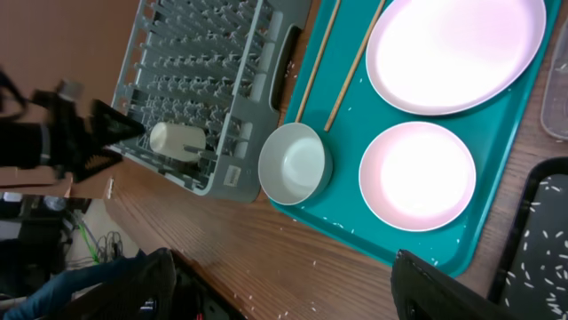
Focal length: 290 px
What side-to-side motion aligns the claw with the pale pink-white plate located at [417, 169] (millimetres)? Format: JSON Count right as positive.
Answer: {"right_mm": 158}
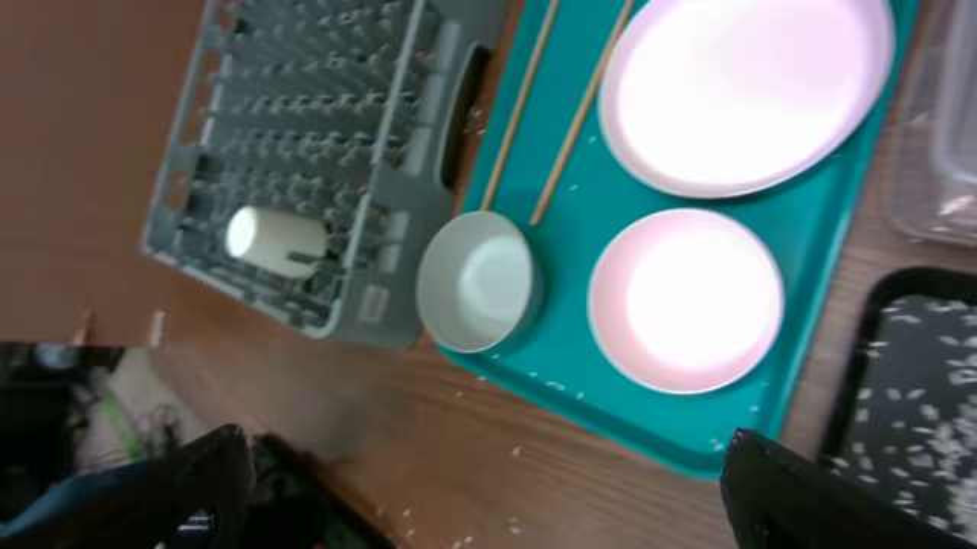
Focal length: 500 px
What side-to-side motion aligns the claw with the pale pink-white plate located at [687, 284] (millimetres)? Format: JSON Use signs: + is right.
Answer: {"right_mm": 139}
